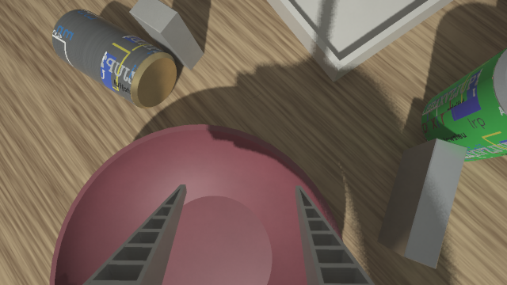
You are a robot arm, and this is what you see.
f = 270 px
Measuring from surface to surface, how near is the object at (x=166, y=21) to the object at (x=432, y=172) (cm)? 24.8 centimetres.
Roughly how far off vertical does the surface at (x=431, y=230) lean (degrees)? 90 deg.
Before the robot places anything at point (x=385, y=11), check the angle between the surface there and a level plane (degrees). 0 deg.
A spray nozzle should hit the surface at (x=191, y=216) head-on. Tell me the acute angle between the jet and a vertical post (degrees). 0 deg.
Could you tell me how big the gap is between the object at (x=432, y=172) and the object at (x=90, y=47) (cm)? 25.8 centimetres.
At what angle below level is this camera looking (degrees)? 77 deg.
